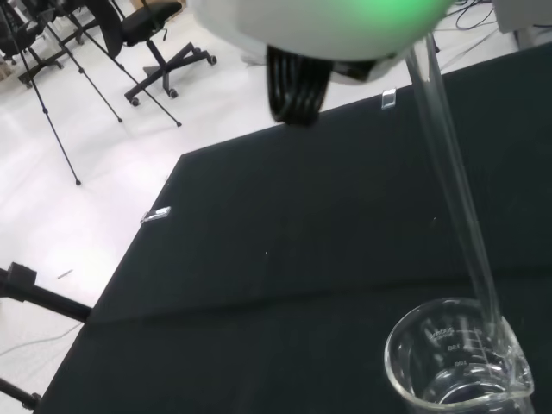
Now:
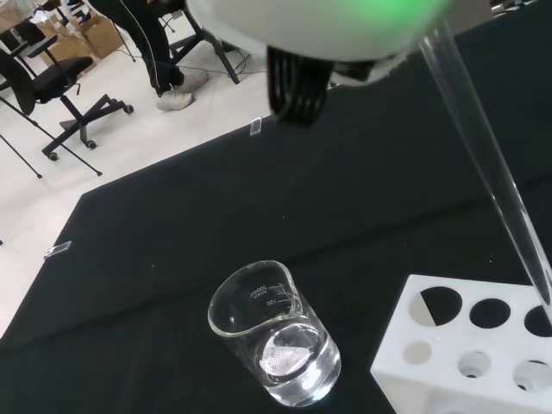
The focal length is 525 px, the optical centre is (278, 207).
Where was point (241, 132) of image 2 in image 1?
[370, 103]
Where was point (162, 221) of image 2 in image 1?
[275, 199]
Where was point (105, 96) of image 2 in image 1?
[190, 44]
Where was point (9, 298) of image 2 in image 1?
[84, 239]
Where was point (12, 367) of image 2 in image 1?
[105, 345]
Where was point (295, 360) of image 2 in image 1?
out of view
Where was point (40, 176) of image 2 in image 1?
[120, 120]
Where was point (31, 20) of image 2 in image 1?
out of view
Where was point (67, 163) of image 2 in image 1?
[148, 110]
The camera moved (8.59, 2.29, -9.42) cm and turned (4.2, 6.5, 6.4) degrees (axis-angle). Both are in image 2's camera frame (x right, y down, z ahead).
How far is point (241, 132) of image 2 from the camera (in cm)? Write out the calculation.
Same point in image 1: (370, 103)
Lens distortion: small
With the camera's turn undone = (370, 103) rotated by (-4.2, -6.5, -6.4) degrees = (299, 137)
Disparity in x = 299 - 241 = 58 px
Pixels from centre = 299 - 278 = 21 px
Depth = (focal length · move right - pixels from centre · move ahead) / disparity = (525 · 8.59 - 21 · (-9.42)) / 58 = (4509.75 - (-197.82)) / 58 = 4707.57 / 58 = 81.2 cm
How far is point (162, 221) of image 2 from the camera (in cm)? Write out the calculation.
Same point in image 1: (275, 199)
Lens distortion: small
With the camera's turn undone = (275, 199) rotated by (-4.2, -6.5, -6.4) degrees = (216, 241)
Disparity in x = 216 - 162 = 54 px
Pixels from centre = 216 - 278 = -62 px
Depth = (focal length · move right - pixels from centre · move ahead) / disparity = (525 · 8.59 - (-62) · (-9.42)) / 54 = (4509.75 - 584.04) / 54 = 3925.71 / 54 = 72.7 cm
